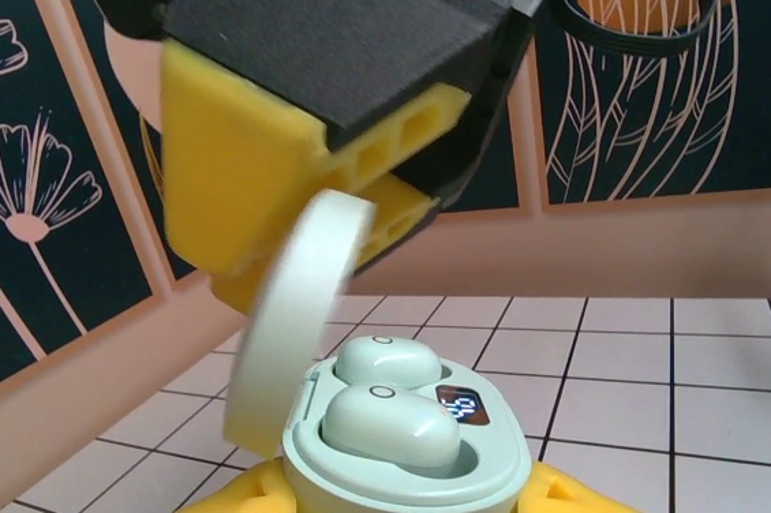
Query: Tell me how far into the scene the small display sits, measured from the camera. Measure in m. Digits only.
Result: 0.093
Query: In the real world, how long is the lid (m)? Digits only.
Result: 0.039
Query: At what distance from the camera does the lid appear (m)? Digits only.
Result: 0.070
Query: What's the spatial distance between the lid at <315, 262> and the small display at <464, 403> (m)? Digits only.
Result: 0.039
